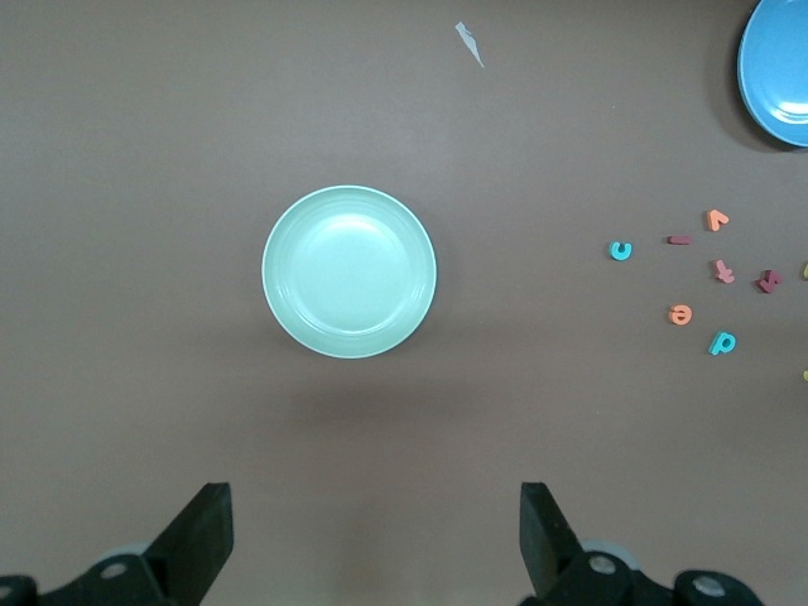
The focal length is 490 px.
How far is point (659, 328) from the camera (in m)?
0.617
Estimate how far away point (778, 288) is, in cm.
61.7
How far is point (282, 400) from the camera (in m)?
0.605
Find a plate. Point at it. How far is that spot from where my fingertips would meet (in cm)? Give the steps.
Where the fingertips would meet: at (377, 493), depth ≈ 16.4 cm
Plate: at (349, 270), depth ≈ 57.8 cm
Forward = object depth - fingertip depth = 57.8 - 16.4 = 41.4 cm
Right of the fingertips ≈ -5.9 cm
Down from the fingertips ≈ -10.7 cm
Straight-line distance = √(forward² + right² + down²) = √(41.4² + (-5.9)² + (-10.7)²) = 43.2 cm
